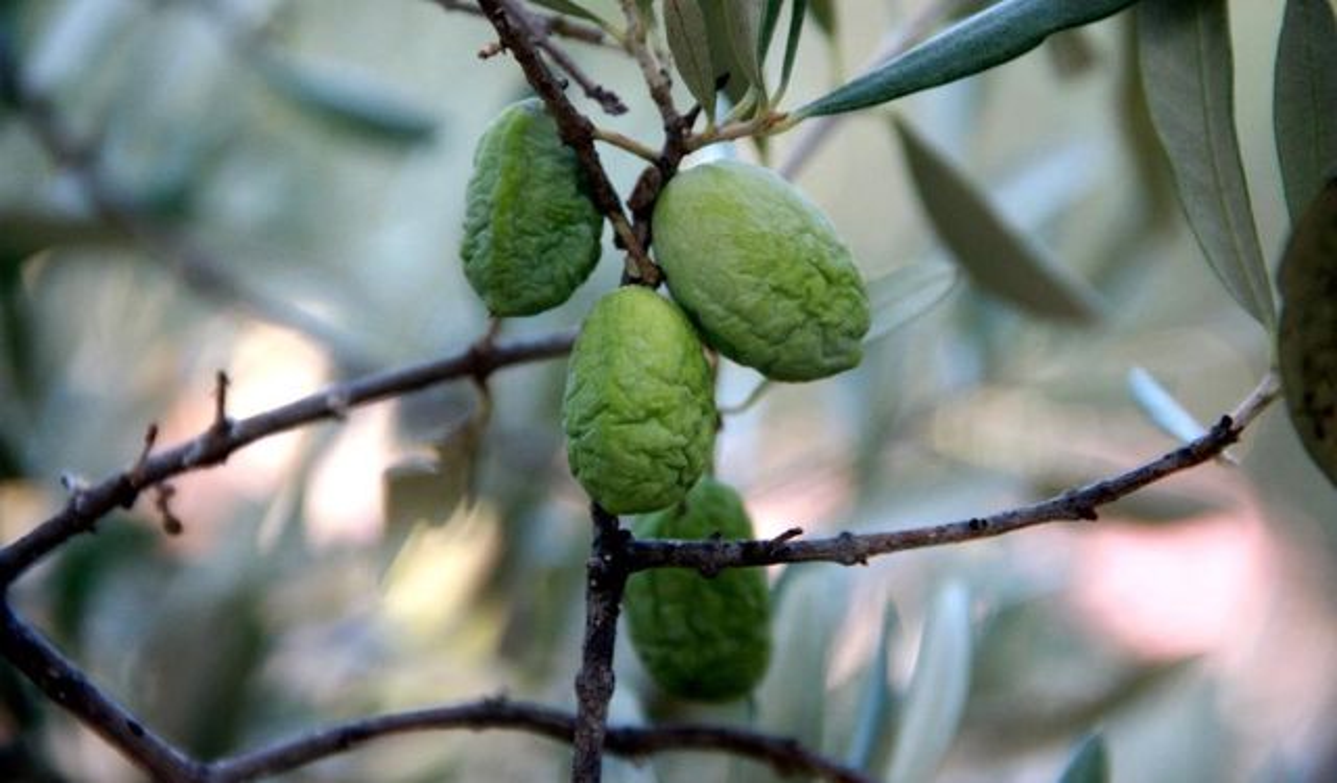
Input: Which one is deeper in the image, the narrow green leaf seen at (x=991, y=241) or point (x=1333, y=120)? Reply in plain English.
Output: Farther: the narrow green leaf seen at (x=991, y=241)
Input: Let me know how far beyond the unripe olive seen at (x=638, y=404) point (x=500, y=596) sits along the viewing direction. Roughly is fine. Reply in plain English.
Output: Point (x=500, y=596) is farther by 216 mm.
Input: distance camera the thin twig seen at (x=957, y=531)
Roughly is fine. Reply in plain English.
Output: Looks like 238 mm.
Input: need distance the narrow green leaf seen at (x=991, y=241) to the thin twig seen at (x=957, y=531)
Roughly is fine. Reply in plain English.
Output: About 109 mm.
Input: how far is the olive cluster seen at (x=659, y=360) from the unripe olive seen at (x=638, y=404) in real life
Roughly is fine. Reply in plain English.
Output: Approximately 4 mm.
